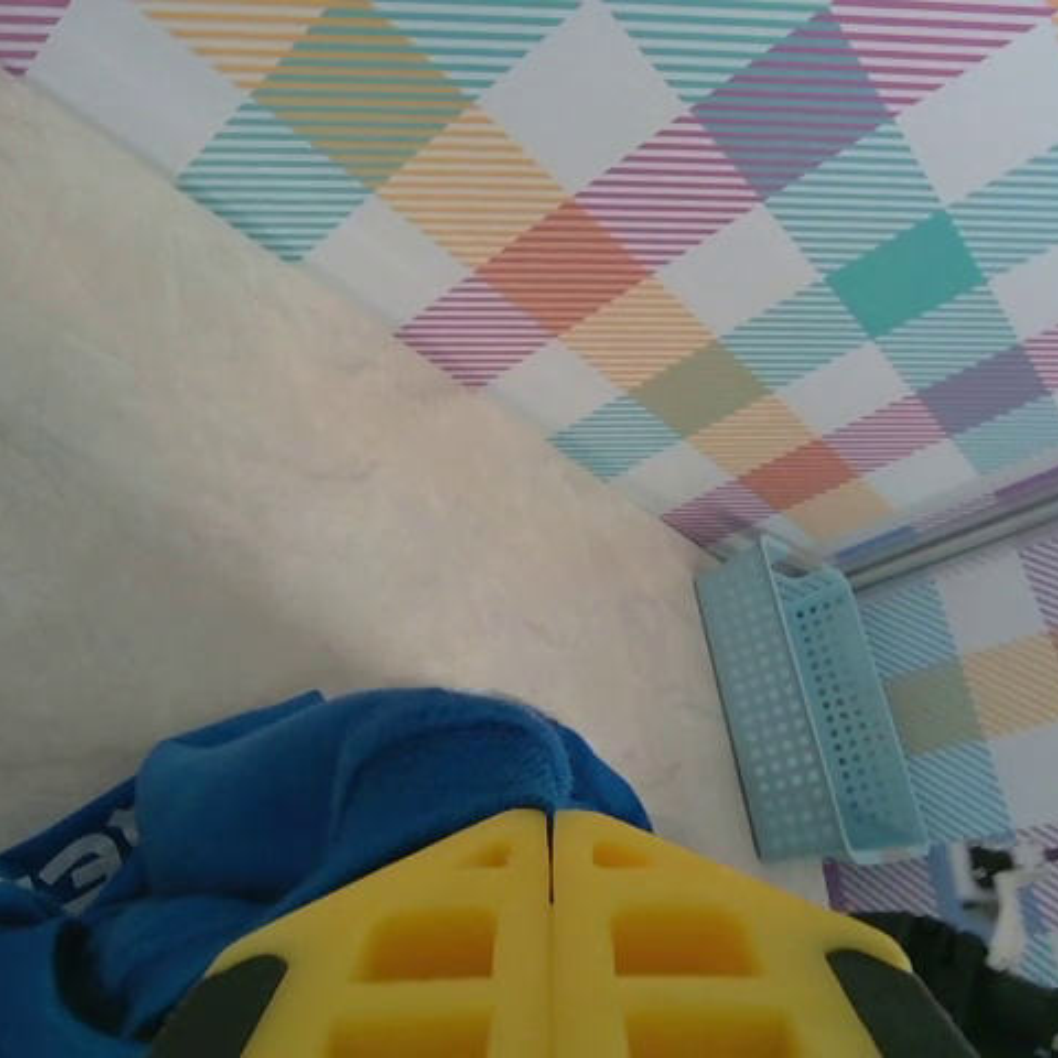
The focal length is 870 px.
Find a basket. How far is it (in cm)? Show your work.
Position in the image: (825, 781)
Edge pixels: (765, 538), (845, 858)
Size in pixels = √((845 - 765)² + (858 - 538)²) = 330 px
True size ≈ 28.5 cm
Depth = focal length × true size / size in pixels = 870 × 28.5 / 330 = 75.1 cm
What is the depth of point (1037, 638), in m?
0.852
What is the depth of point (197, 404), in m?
0.465
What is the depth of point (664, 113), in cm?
49.8
